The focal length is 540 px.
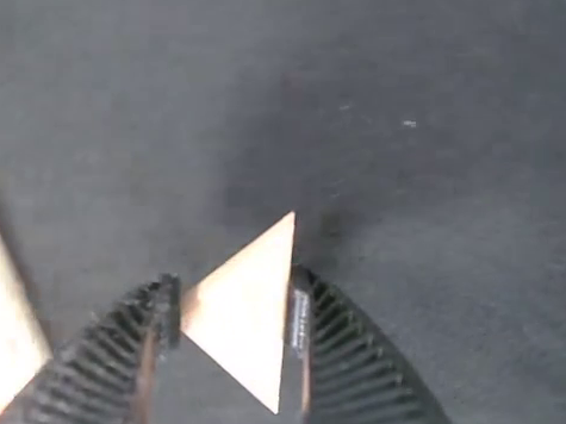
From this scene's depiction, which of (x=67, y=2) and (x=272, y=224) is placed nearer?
(x=67, y=2)

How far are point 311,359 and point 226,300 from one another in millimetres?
27

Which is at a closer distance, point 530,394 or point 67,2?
point 67,2

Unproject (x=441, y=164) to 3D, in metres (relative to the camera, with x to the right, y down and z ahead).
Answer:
(0.037, -0.011, 0.132)

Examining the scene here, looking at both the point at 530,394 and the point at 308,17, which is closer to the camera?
the point at 308,17

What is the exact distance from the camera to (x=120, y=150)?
0.127 m

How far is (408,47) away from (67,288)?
0.344 ft

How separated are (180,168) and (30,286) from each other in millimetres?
55

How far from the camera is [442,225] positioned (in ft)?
0.454

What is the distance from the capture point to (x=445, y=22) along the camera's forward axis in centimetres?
11.8

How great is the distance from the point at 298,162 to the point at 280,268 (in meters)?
0.030

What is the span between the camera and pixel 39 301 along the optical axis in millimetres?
145

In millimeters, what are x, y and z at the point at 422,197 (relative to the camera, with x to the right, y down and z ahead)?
(34, -4, 135)

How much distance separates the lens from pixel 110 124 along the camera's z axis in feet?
0.409

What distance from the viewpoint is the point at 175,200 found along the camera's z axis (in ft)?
0.438

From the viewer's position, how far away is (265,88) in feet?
0.403

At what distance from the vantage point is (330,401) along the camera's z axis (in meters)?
0.088
